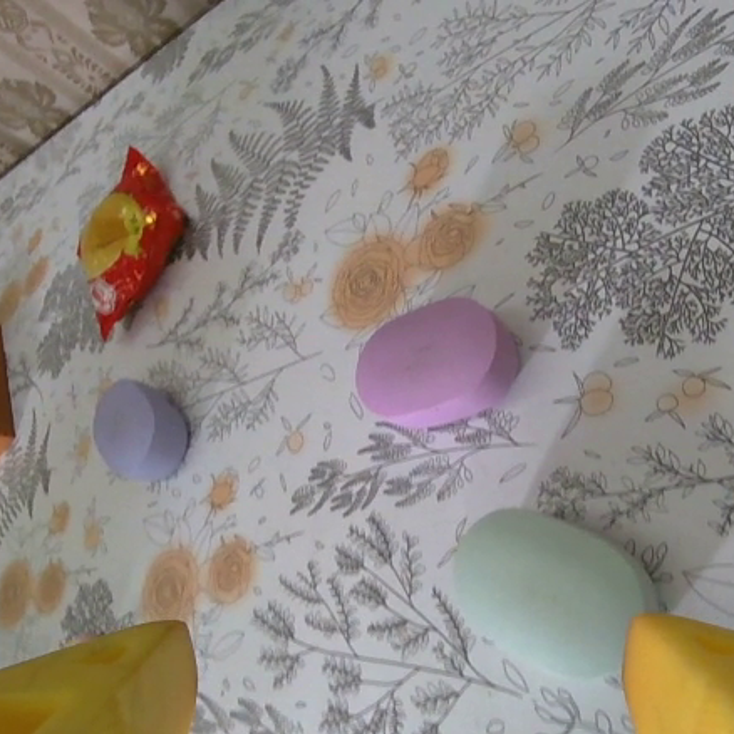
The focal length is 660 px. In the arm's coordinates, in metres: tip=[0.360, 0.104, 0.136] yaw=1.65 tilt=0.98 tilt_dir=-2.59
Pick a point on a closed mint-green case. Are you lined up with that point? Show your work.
Closed mint-green case: pixel (552, 590)
Spot straight below the gripper: (651, 657)
Error right in the picture ≈ -0.017 m
Error up in the picture ≈ 0.017 m
Picture right, in the arm's axes = (cos(yaw), sin(yaw)) = (cos(1.65), sin(1.65)) = (-0.079, 0.997)
Picture up, in the arm's axes = (-sin(yaw), cos(yaw)) = (-0.997, -0.079)
Move = error right * picture right + error up * picture up = -0.017 * (-0.079, 0.997) + 0.017 * (-0.997, -0.079) = (-0.016, -0.018) m
Target = tip + move = (0.360, 0.104) + (-0.016, -0.018) = (0.344, 0.086) m
Length of the move = sqrt((-0.016)^2 + (-0.018)^2) = 0.024 m
Lined up (within 0.02 m)? 0.024 >= 0.02, so no
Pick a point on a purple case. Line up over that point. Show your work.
Purple case: pixel (141, 429)
Spot straight below the gripper: (651, 657)
Error right in the picture ≈ -0.215 m
Error up in the picture ≈ 0.109 m
Picture right, in the arm's axes = (cos(yaw), sin(yaw)) = (cos(1.65), sin(1.65)) = (-0.079, 0.997)
Picture up, in the arm's axes = (-sin(yaw), cos(yaw)) = (-0.997, -0.079)
Move = error right * picture right + error up * picture up = -0.215 * (-0.079, 0.997) + 0.109 * (-0.997, -0.079) = (-0.092, -0.223) m
Target = tip + move = (0.360, 0.104) + (-0.092, -0.223) = (0.268, -0.119) m
Length of the move = sqrt((-0.092)^2 + (-0.223)^2) = 0.241 m
Already lined up (within 0.02 m)? 0.241 >= 0.02, so no
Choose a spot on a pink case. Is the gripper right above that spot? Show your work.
Pink case: pixel (434, 359)
Spot straight below the gripper: (651, 657)
Error right in the picture ≈ -0.049 m
Error up in the picture ≈ 0.098 m
Picture right, in the arm's axes = (cos(yaw), sin(yaw)) = (cos(1.65), sin(1.65)) = (-0.079, 0.997)
Picture up, in the arm's axes = (-sin(yaw), cos(yaw)) = (-0.997, -0.079)
Move = error right * picture right + error up * picture up = -0.049 * (-0.079, 0.997) + 0.098 * (-0.997, -0.079) = (-0.094, -0.057) m
Target = tip + move = (0.360, 0.104) + (-0.094, -0.057) = (0.266, 0.047) m
Length of the move = sqrt((-0.094)^2 + (-0.057)^2) = 0.110 m
Lined up (within 0.02 m)? 0.110 >= 0.02, so no
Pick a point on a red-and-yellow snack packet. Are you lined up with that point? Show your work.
Red-and-yellow snack packet: pixel (131, 235)
Spot straight below the gripper: (651, 657)
Error right in the picture ≈ -0.248 m
Error up in the picture ≈ 0.236 m
Picture right, in the arm's axes = (cos(yaw), sin(yaw)) = (cos(1.65), sin(1.65)) = (-0.079, 0.997)
Picture up, in the arm's axes = (-sin(yaw), cos(yaw)) = (-0.997, -0.079)
Move = error right * picture right + error up * picture up = -0.248 * (-0.079, 0.997) + 0.236 * (-0.997, -0.079) = (-0.216, -0.266) m
Target = tip + move = (0.360, 0.104) + (-0.216, -0.266) = (0.144, -0.162) m
Length of the move = sqrt((-0.216)^2 + (-0.266)^2) = 0.343 m
Lined up (within 0.02 m)? 0.343 >= 0.02, so no
